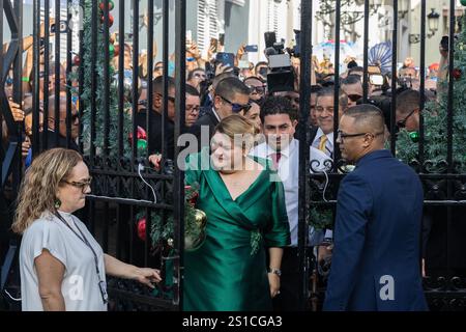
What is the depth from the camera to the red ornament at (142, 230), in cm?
591.0
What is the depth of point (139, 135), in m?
7.352
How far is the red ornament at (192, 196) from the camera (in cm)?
567.2
